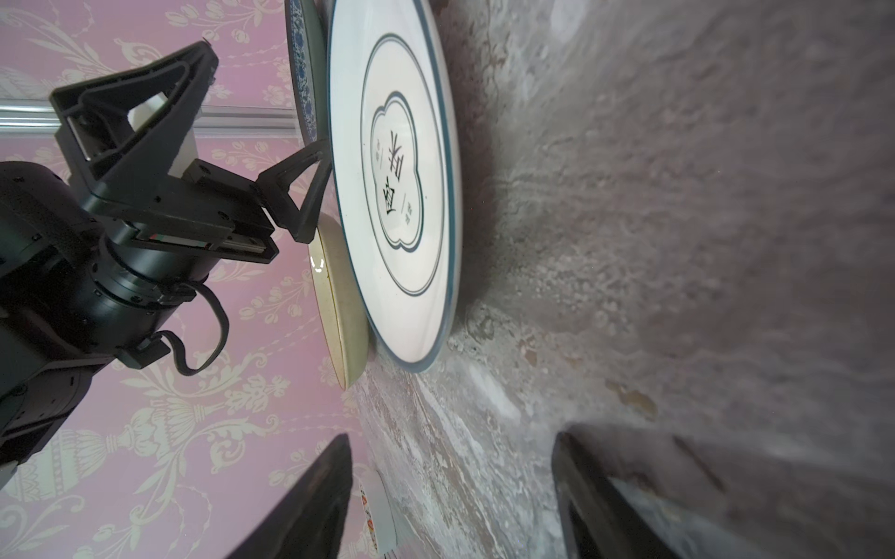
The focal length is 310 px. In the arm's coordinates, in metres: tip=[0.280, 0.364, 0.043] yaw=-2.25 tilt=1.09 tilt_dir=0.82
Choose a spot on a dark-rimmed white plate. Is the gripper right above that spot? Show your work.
Dark-rimmed white plate: pixel (402, 193)
Going straight down, the gripper lands at: (528, 415)
Error right in the picture ≈ -0.096 m
Error up in the picture ≈ 0.057 m
Picture right, in the arm's axes = (cos(yaw), sin(yaw)) = (cos(-2.25), sin(-2.25)) = (-0.628, -0.778)
Picture up, in the arm's axes = (-sin(yaw), cos(yaw)) = (0.778, -0.628)
Move = error right · picture right + error up · picture up = -0.096 · (-0.628, -0.778) + 0.057 · (0.778, -0.628) = (0.105, 0.039) m
Target = tip + move = (0.280, 0.364) + (0.105, 0.039) = (0.385, 0.403) m
Length of the move = √(0.105² + 0.039²) = 0.112 m
Lined up (within 0.02 m)? 0.112 ≥ 0.02, so no
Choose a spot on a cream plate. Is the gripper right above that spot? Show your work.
Cream plate: pixel (338, 300)
Going straight down, the gripper lands at: (528, 415)
Error right in the picture ≈ -0.183 m
Error up in the picture ≈ -0.033 m (measured in the arm's xy plane; from this camera angle, the point appears above the landing spot)
Picture right, in the arm's axes = (cos(yaw), sin(yaw)) = (cos(-2.25), sin(-2.25)) = (-0.628, -0.778)
Picture up, in the arm's axes = (-sin(yaw), cos(yaw)) = (0.778, -0.628)
Move = error right · picture right + error up · picture up = -0.183 · (-0.628, -0.778) + (-0.033) · (0.778, -0.628) = (0.089, 0.163) m
Target = tip + move = (0.280, 0.364) + (0.089, 0.163) = (0.369, 0.527) m
Length of the move = √(0.089² + 0.163²) = 0.186 m
Lined up (within 0.02 m)? 0.186 ≥ 0.02, so no
